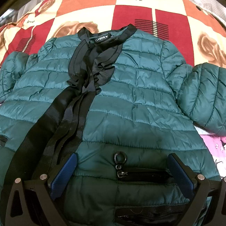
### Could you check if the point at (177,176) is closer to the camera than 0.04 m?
no

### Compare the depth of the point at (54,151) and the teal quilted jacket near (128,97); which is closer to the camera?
the point at (54,151)

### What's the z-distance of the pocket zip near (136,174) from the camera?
0.086 m

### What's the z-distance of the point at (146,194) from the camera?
0.071 m

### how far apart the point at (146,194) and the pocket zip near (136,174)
0.022 m

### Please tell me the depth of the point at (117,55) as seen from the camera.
0.234 m

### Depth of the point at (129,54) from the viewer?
0.235 m

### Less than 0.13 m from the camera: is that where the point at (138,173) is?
yes

